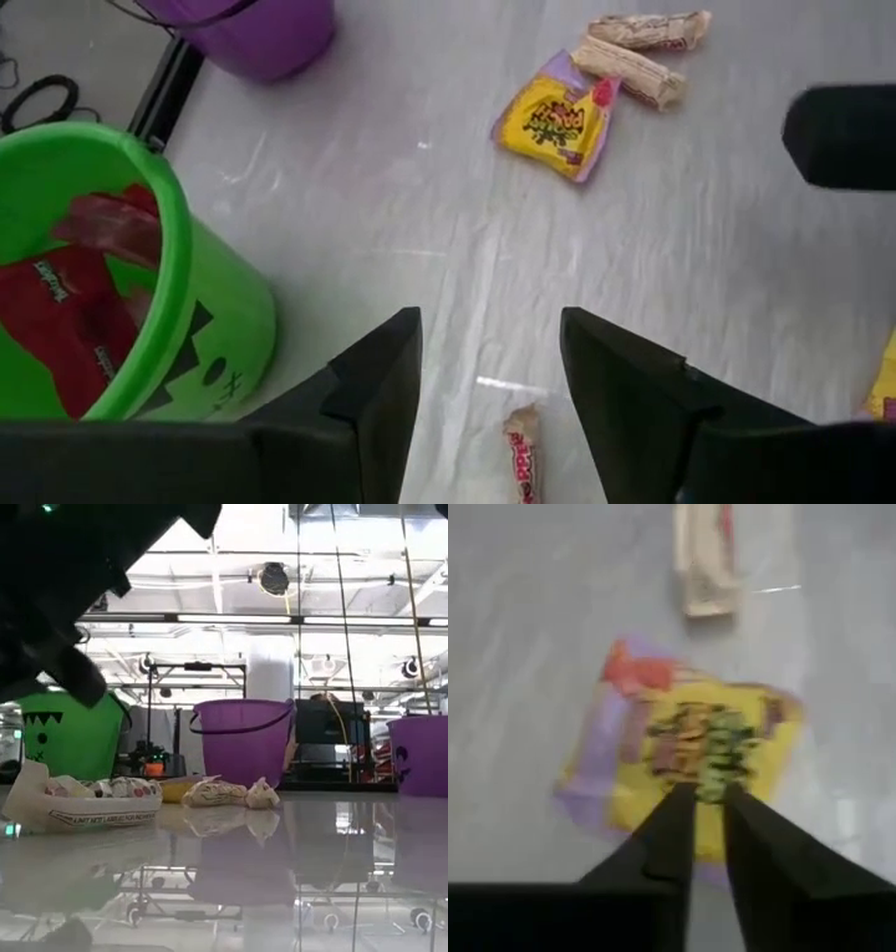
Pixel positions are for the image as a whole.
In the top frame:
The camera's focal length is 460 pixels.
What is the remaining forward travel for the fingers to reach the small candy at pixel (x=525, y=462)?
=> around 88 millimetres
What's the end-effector-frame vertical offset between the gripper's line and the small candy at pixel (x=525, y=462)?
=> down 126 millimetres
What lateral correction lines the TCP up with the small candy at pixel (x=525, y=462)?
=> right 28 millimetres
